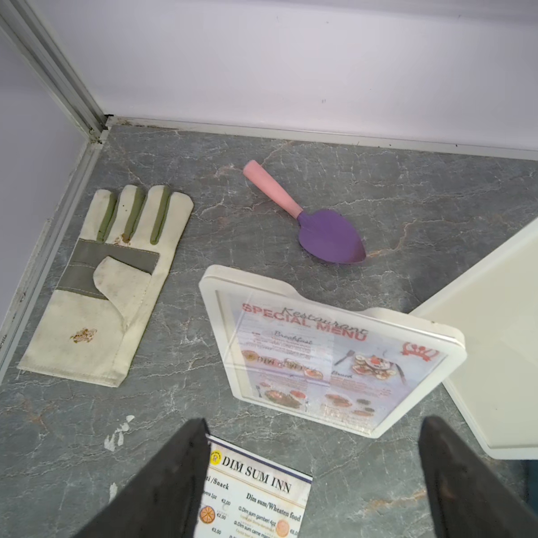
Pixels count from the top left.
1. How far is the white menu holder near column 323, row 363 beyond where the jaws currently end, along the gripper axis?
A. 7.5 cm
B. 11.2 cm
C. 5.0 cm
B.
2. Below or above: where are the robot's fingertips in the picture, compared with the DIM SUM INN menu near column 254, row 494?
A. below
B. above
B.
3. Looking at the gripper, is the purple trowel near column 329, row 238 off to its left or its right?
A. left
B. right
B.
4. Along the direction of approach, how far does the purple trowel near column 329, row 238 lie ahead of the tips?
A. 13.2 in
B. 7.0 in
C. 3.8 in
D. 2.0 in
A.
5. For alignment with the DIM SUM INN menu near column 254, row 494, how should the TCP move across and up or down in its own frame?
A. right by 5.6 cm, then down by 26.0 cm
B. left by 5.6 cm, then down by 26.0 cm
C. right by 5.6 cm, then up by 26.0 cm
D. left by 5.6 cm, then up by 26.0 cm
B.
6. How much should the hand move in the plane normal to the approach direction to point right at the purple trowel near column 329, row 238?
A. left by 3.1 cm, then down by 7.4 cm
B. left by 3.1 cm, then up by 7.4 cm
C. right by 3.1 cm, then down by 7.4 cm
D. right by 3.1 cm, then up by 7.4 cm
C.
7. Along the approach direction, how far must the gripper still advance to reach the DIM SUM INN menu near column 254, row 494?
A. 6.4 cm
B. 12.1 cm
B.
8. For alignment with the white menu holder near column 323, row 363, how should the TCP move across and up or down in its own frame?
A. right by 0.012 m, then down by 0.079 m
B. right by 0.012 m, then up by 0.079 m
A.
